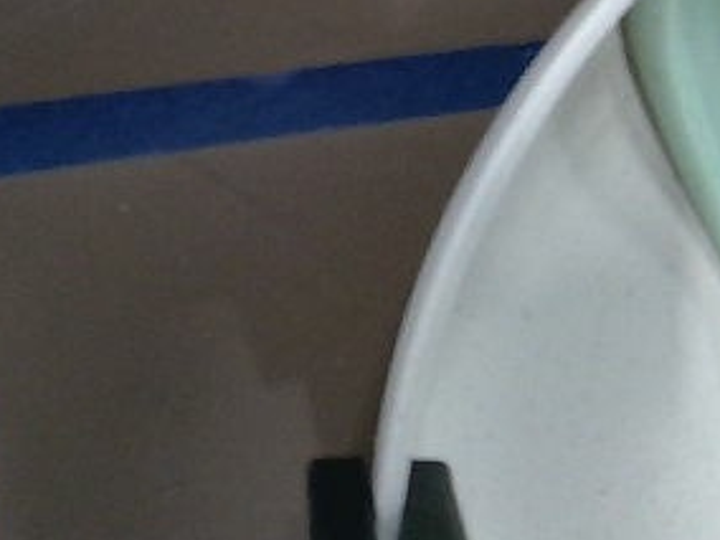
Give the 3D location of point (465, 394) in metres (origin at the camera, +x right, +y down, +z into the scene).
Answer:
(0.015, 0.018, 0.174)

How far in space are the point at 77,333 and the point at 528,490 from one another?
0.233 feet

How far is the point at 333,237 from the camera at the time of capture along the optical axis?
0.622ft

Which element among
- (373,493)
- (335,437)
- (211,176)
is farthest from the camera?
(335,437)

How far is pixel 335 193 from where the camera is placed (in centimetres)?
18.8

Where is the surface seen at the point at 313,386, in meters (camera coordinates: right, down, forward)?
(-0.008, 0.019, 0.195)

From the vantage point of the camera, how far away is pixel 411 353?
0.527ft

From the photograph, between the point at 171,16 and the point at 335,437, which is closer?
the point at 171,16

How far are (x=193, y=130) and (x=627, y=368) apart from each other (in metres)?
0.075

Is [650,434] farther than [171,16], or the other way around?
[650,434]

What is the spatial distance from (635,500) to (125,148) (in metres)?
0.095

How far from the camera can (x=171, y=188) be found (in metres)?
0.174

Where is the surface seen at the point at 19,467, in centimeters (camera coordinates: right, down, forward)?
(-5.1, 2.9, 17.5)

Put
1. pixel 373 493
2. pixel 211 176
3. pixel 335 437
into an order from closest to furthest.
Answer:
pixel 373 493 → pixel 211 176 → pixel 335 437

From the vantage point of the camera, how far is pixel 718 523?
196mm

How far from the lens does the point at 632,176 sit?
0.180 metres

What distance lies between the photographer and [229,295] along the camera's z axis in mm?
183

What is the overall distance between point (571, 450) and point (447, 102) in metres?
0.058

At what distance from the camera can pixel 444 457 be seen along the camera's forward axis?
174 mm

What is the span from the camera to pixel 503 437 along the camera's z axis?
178 millimetres

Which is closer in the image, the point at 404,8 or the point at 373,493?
the point at 373,493

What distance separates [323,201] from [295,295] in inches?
0.62

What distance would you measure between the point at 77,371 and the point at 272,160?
0.043 meters
